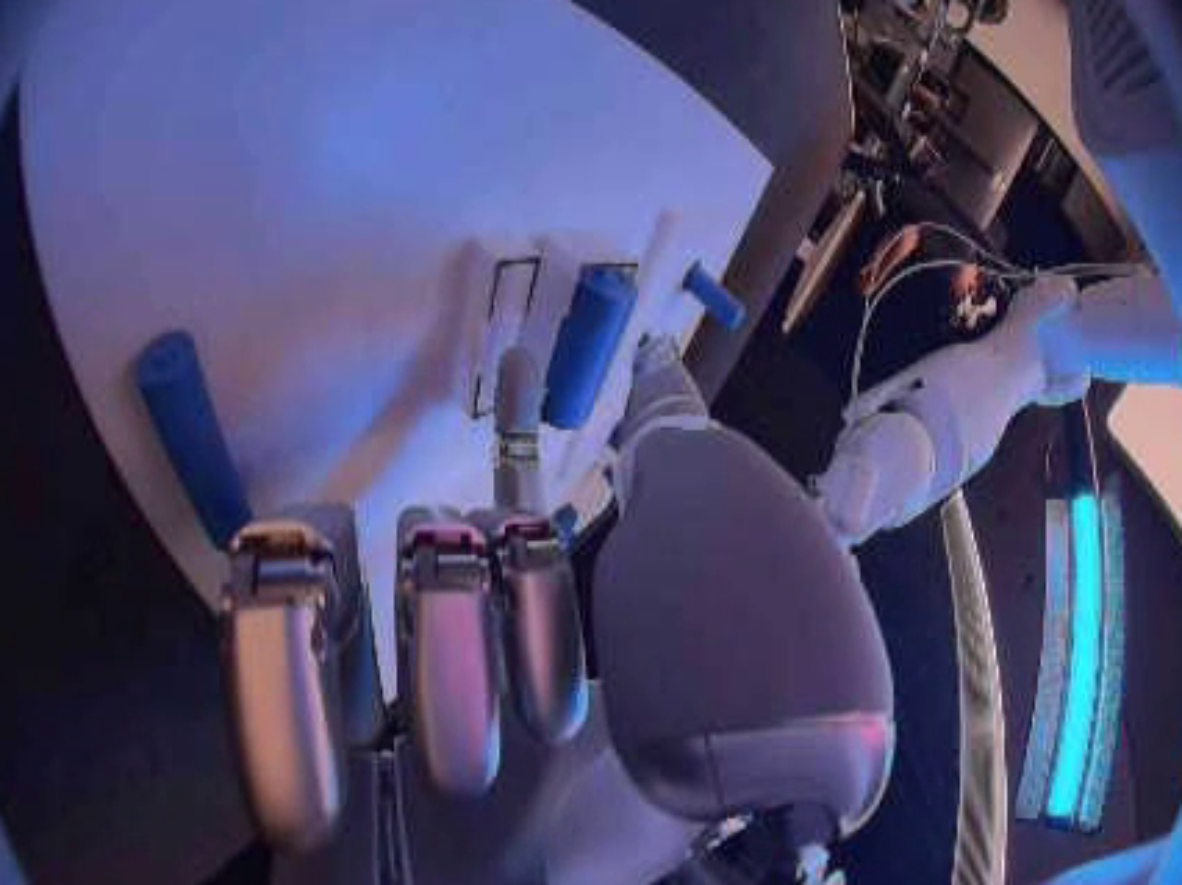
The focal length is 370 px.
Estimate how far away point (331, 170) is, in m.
0.065
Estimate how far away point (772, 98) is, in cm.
18.8
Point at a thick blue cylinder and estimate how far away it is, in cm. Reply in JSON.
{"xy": [606, 298], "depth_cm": 13.4}
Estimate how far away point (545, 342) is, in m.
0.146
